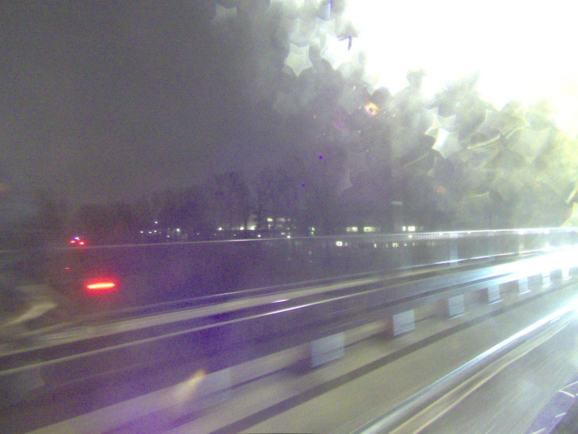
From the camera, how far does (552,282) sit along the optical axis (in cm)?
756

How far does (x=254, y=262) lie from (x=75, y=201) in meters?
3.21

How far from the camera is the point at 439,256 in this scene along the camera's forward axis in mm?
10232

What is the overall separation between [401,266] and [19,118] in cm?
813

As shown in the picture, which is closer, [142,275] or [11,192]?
[11,192]

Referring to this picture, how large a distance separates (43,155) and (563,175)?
292 feet

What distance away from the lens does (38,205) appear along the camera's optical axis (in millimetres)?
3156

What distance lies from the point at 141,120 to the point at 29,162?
2.30 m

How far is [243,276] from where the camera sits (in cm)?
6797

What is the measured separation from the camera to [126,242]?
4.93 m

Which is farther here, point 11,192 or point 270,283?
point 270,283

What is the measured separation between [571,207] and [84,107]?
80.6 meters

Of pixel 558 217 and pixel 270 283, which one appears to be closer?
pixel 270 283

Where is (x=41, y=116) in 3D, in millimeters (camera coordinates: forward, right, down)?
(3205, -2247, -876)

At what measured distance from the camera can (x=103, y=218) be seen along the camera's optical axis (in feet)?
11.7

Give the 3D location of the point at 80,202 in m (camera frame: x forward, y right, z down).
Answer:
(3.48, -2.04, -0.13)

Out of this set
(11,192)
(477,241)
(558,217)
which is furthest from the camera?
(558,217)

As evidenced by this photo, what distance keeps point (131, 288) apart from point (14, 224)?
61.5 meters

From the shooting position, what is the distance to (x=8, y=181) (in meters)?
3.06

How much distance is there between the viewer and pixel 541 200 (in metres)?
65.3

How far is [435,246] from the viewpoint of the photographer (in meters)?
10.0

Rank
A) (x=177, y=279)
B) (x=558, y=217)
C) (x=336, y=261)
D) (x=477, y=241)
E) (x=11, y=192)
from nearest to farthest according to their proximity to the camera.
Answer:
1. (x=11, y=192)
2. (x=336, y=261)
3. (x=477, y=241)
4. (x=177, y=279)
5. (x=558, y=217)

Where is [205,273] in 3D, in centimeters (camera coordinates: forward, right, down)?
(7229, -1690, 1109)
